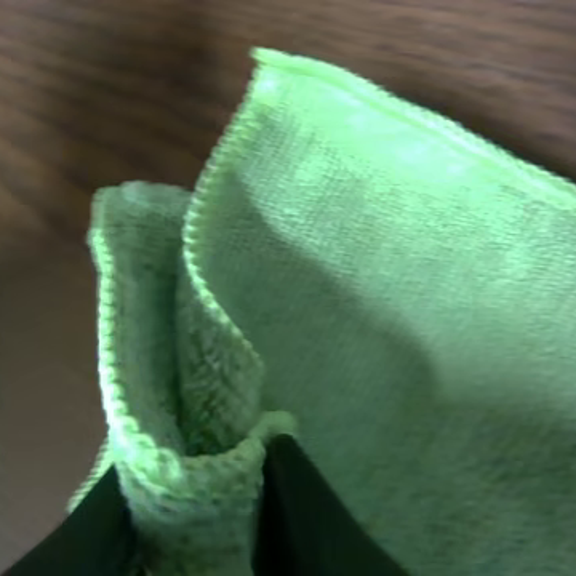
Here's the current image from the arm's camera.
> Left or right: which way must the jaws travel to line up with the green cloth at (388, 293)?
right
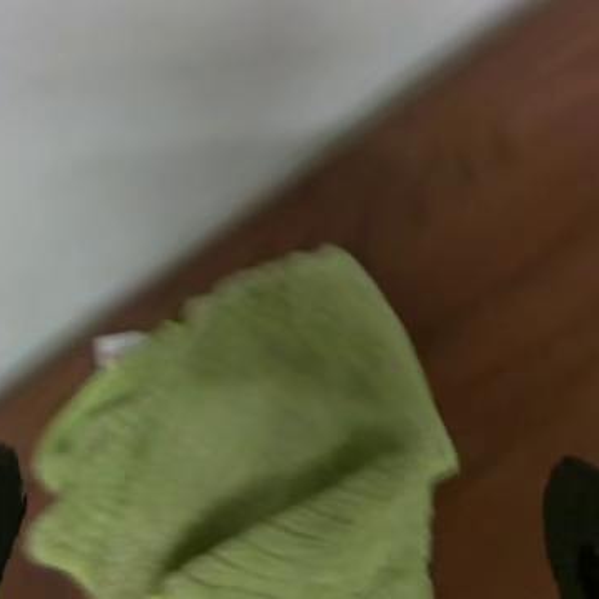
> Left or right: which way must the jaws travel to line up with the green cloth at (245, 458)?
left
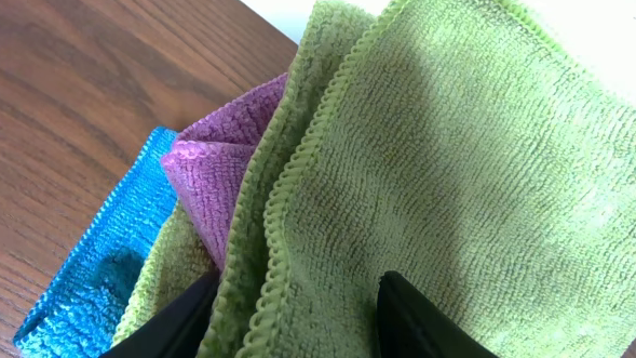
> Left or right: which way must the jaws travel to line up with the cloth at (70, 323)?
left
